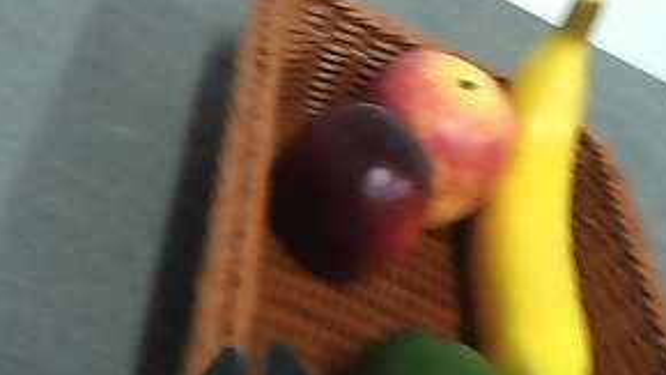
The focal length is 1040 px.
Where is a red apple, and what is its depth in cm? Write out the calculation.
Location: (451, 102)
Opposite edges: (413, 51), (486, 197)
Span in pixels = sqrt((486 - 413)^2 + (197 - 51)^2) = 163 px
Actual span ≈ 7.0 cm
Distance from the camera = focal length * actual span / span in pixels = 1040 * 7.0 / 163 = 44.7 cm
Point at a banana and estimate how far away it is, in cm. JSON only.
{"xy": [522, 263], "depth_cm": 42.3}
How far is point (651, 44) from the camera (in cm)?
81.5
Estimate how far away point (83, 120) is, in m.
0.43
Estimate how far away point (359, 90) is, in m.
0.50
